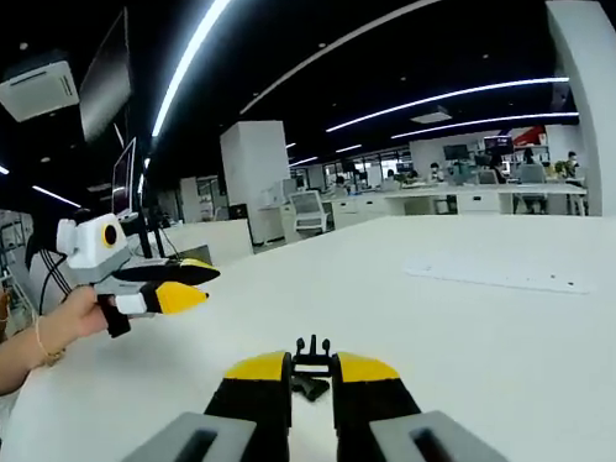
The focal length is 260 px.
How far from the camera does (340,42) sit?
2491mm

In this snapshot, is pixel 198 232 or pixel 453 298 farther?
pixel 198 232

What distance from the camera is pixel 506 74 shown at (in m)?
2.77

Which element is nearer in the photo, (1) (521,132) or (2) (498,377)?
(2) (498,377)

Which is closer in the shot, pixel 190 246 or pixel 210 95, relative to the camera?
pixel 190 246

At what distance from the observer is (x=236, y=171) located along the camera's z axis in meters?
4.99

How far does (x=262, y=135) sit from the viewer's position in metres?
5.01

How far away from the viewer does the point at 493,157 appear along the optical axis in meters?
3.87

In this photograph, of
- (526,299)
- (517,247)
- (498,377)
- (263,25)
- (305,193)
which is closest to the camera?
(498,377)

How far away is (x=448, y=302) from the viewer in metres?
0.27

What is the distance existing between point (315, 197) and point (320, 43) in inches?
78.76

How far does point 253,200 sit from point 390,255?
4545 millimetres

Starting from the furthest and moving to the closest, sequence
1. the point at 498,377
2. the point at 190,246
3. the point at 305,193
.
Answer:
the point at 305,193 → the point at 190,246 → the point at 498,377

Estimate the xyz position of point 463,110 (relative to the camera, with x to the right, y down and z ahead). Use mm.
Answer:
(3278, -2610, 4388)

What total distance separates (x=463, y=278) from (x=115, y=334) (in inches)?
18.88

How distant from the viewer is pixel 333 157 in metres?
5.27

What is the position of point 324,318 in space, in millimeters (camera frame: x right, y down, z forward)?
(19, 102, 293)

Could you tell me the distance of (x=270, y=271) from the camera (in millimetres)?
529

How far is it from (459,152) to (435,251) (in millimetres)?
5392

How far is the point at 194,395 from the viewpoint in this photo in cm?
17.3

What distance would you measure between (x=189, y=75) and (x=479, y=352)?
391.4 centimetres

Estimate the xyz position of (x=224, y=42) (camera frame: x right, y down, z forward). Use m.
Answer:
(-0.979, -2.185, 2.313)

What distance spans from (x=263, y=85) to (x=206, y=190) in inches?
105.49
